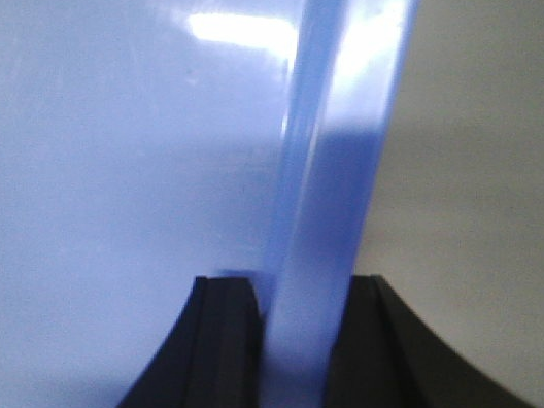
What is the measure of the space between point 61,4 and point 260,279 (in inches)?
3.83

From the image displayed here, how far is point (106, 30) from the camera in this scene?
14.5 cm

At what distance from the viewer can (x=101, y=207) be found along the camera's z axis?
15.5 cm

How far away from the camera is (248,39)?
144mm

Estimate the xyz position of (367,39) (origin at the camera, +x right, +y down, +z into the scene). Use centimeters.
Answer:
(1.7, -3.0, 9.1)

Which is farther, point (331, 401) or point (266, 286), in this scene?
point (266, 286)

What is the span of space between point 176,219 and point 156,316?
3.2 cm

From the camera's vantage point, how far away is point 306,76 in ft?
0.453

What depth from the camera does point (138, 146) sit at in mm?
152

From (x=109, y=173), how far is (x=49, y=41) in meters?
0.041

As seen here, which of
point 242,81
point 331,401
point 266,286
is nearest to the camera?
point 331,401

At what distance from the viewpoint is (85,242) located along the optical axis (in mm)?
158

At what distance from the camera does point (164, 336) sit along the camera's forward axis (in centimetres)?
16.4

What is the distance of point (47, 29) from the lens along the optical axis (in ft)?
0.478

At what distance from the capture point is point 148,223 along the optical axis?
15.7 centimetres

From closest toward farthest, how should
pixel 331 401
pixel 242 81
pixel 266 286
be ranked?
pixel 331 401, pixel 266 286, pixel 242 81

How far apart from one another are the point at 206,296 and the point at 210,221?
55mm

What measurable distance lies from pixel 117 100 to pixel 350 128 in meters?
0.083

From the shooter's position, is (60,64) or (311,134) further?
(60,64)

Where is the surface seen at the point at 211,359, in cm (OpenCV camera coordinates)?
(-1.0, 2.5, 8.4)

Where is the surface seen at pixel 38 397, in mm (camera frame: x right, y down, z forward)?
(-73, 60, 167)

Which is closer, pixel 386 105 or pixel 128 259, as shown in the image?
pixel 386 105

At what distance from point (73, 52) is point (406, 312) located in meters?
0.116
